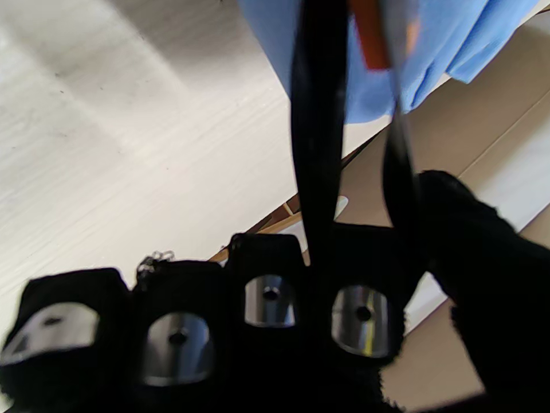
Could you estimate how far pixel (x=5, y=199) is from the camera?

127 mm

Estimate the distance between the camera and pixel (x=217, y=19).

127 mm

Is the camera closer to pixel (x=412, y=376) than to pixel (x=18, y=148)?

No

